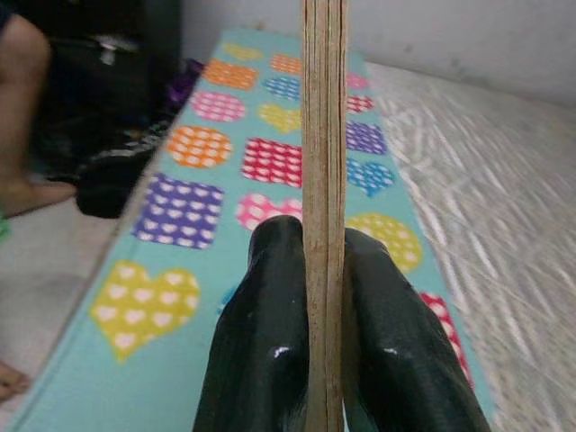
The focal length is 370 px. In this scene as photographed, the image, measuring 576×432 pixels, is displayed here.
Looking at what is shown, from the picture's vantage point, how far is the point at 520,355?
1.606 feet

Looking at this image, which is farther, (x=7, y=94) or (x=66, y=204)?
(x=66, y=204)

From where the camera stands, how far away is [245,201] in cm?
61.4

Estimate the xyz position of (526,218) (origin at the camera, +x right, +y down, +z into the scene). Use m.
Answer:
(0.484, 0.004, 0.749)

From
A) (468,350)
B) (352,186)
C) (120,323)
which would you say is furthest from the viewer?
(352,186)

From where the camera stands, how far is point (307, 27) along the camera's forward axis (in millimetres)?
83

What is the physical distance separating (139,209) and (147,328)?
19.9cm

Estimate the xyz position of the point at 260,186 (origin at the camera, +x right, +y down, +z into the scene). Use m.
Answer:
(-0.055, -0.053, 0.651)

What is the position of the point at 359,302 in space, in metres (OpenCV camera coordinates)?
(0.012, 0.016, 0.067)

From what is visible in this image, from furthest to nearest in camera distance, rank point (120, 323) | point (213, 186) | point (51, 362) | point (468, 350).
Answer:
point (213, 186) → point (468, 350) → point (120, 323) → point (51, 362)

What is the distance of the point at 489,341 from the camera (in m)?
0.497

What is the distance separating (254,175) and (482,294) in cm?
42.7

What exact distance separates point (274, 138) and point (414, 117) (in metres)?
0.468

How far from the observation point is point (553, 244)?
69.9 cm

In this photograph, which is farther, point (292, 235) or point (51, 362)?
point (51, 362)

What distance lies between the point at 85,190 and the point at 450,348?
45.85 inches

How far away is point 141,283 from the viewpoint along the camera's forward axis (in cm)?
45.4

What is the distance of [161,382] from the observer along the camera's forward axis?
372mm

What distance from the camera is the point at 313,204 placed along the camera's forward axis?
0.081 meters

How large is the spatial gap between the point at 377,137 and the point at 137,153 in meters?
0.639

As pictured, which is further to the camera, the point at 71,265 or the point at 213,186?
the point at 71,265

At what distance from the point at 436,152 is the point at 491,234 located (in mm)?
281

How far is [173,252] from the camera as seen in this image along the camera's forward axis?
0.501m
